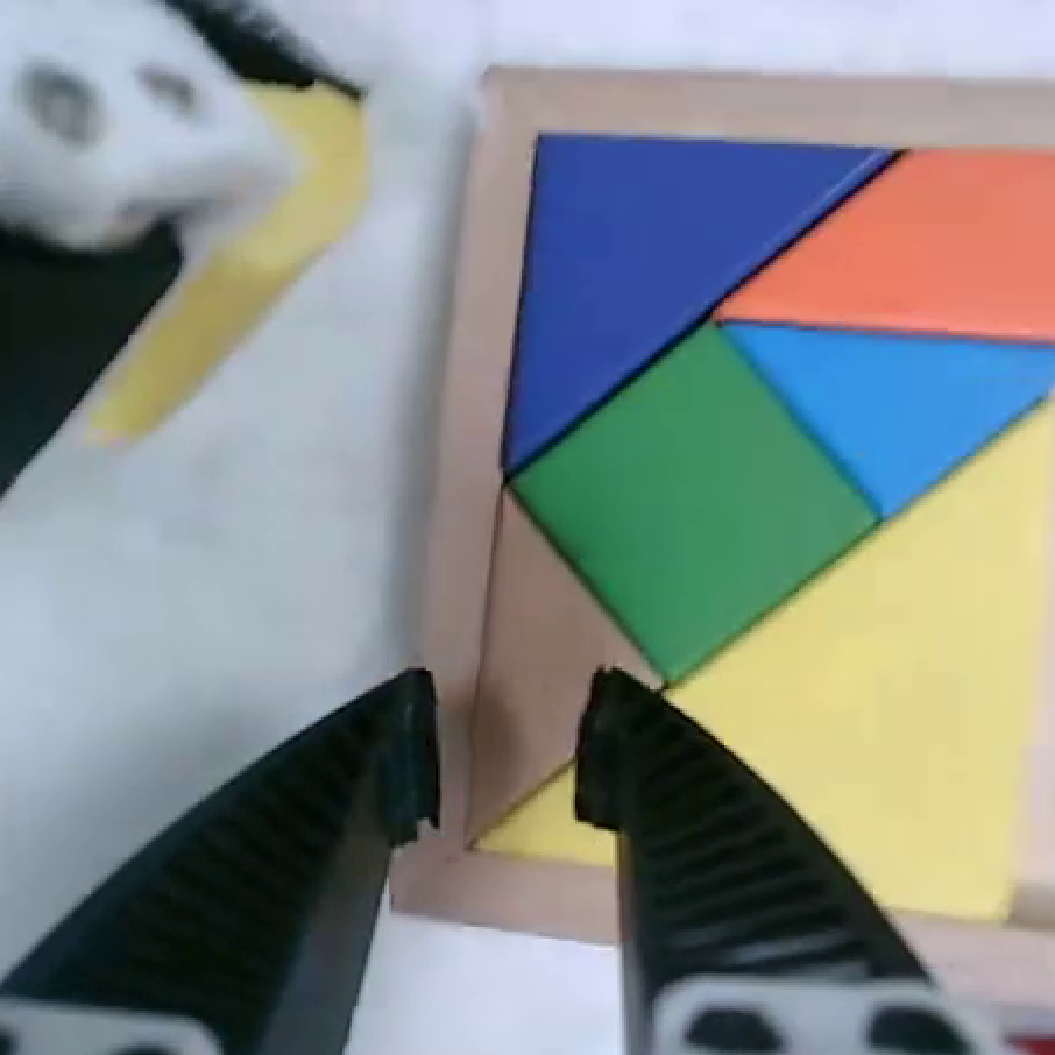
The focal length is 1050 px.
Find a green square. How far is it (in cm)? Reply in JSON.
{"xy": [697, 499], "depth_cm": 15.9}
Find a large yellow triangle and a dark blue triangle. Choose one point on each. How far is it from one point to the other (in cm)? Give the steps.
Large yellow triangle: at (883, 702), depth ≈ 15.6 cm
Dark blue triangle: at (650, 222), depth ≈ 16.1 cm
Gap in the image plane ≈ 8.0 cm
Depth gap = 16.1 - 15.6 = 0.5 cm
Total distance = sqrt(gap in the image plane^2 + depth gap^2) = sqrt(8.0^2 + 0.5^2) = 8.0 cm
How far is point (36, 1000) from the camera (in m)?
0.081
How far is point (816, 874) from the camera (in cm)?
9.4
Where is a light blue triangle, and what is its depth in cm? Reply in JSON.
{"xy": [907, 397], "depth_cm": 15.6}
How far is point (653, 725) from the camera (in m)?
0.121
